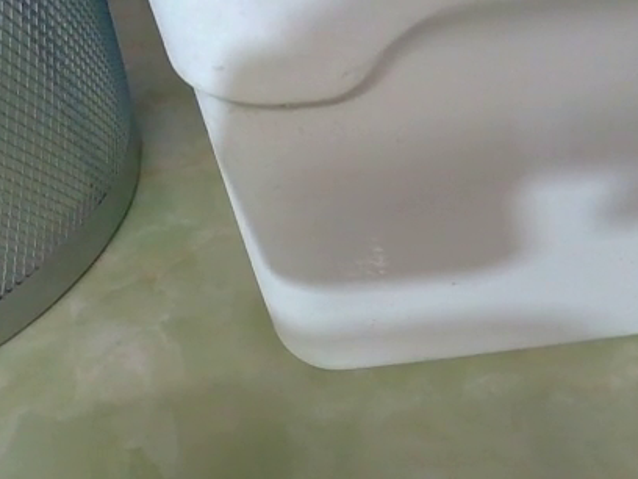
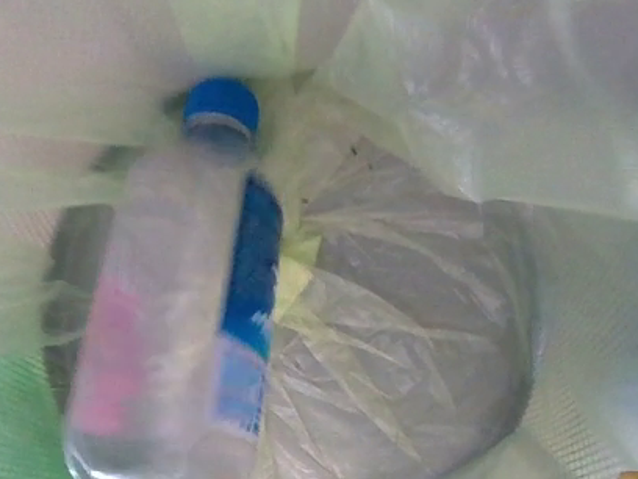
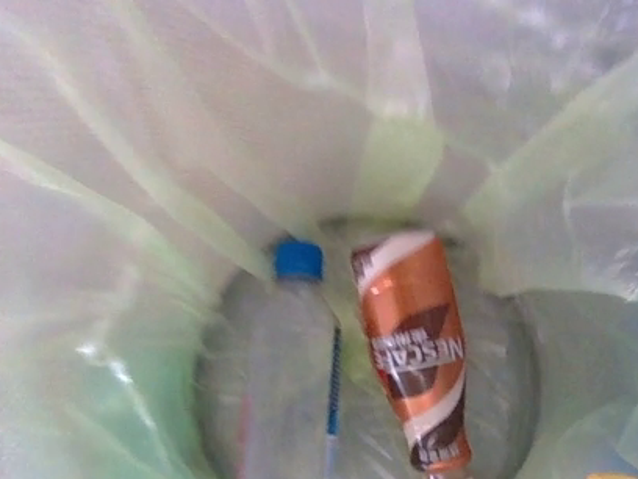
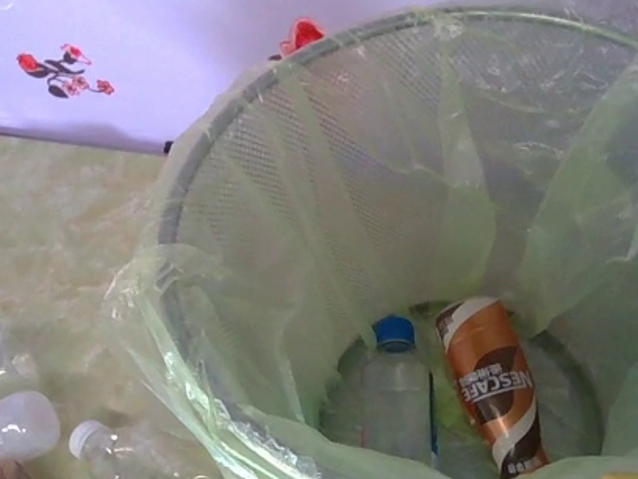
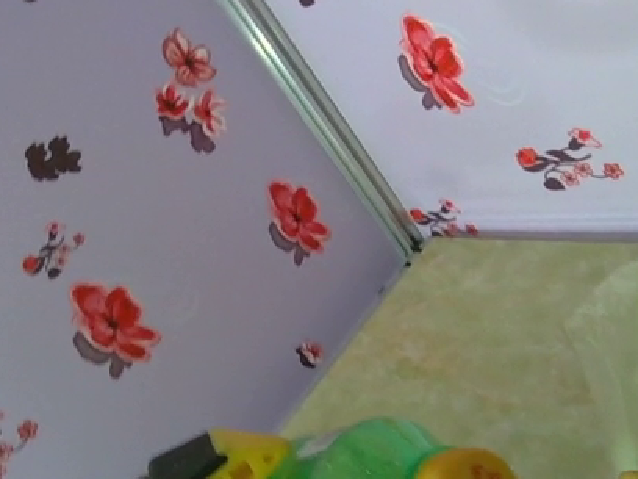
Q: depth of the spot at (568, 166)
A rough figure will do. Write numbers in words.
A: Sixty-three centimetres.
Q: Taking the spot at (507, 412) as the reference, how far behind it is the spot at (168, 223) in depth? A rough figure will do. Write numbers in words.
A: Eighteen centimetres.
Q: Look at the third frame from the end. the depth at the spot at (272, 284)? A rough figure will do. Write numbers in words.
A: Thirty-nine centimetres.
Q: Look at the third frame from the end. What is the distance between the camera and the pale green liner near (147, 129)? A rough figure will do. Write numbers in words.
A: Twenty-two centimetres.
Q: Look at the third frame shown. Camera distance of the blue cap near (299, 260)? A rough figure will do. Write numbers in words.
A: Thirty-nine centimetres.
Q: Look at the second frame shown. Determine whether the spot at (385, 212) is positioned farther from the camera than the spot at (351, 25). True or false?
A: True.
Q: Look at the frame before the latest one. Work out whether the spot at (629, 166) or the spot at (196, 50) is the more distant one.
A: The spot at (196, 50).
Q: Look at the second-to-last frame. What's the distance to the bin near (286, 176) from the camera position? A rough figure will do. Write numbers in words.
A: Thirty-four centimetres.
